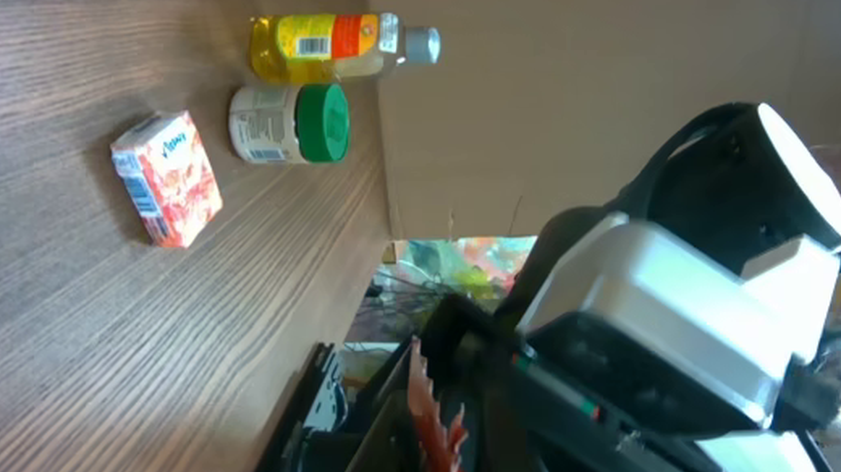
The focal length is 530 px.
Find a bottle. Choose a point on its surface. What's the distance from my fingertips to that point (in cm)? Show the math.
Where the fingertips would meet: pixel (443, 415), depth ≈ 9.5 cm
Bottle: pixel (312, 49), depth ≈ 45.2 cm
Forward = object depth − fingertip depth = 45.2 − 9.5 = 35.7 cm
Right of the fingertips ≈ -11.7 cm
Down from the fingertips ≈ -18.9 cm
Straight-line distance = √(forward² + right² + down²) = √(35.7² + (-11.7)² + (-18.9)²) = 42.1 cm
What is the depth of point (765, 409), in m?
0.098
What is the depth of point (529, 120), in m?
0.853
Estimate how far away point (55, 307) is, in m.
0.265
